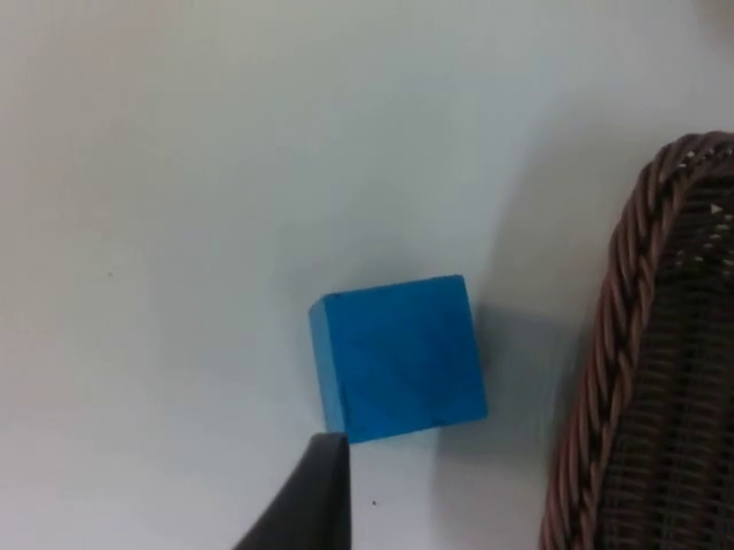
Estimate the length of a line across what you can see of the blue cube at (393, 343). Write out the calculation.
Physical size ≈ 4.8 cm
Endpoints: (384, 286), (409, 433)
Size in the image = √((409 − 384)² + (433 − 286)²) = 149 px
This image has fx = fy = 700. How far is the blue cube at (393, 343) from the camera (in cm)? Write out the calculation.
Depth = focal length × physical size / size in the image = 700 × 4.8 / 149 = 22.6 cm
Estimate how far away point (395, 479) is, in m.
0.27
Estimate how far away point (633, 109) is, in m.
0.32
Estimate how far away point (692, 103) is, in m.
0.32
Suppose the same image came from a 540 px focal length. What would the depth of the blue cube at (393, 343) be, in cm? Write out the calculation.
Depth = focal length × physical size / size in the image = 540 × 4.8 / 149 = 17.4 cm
